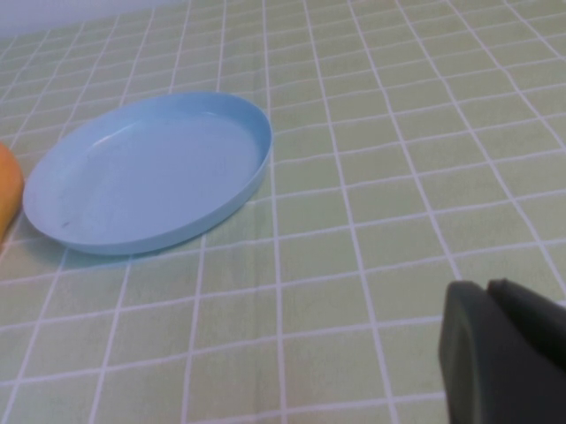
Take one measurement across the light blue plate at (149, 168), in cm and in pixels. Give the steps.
True size ≈ 18.0 cm
Opposite edges: (26, 216), (272, 134)
Apparent size = sqrt((272 - 26)^2 + (216 - 134)^2) = 259 px
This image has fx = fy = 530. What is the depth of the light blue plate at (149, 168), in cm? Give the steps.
Distance = focal length * true size / apparent size = 530 * 18.0 / 259 = 36.8 cm
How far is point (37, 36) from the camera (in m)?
0.66
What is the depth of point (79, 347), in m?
0.29
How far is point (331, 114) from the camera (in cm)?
43.1
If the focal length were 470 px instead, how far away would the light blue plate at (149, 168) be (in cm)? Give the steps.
Distance = focal length * true size / apparent size = 470 * 18.0 / 259 = 32.7 cm
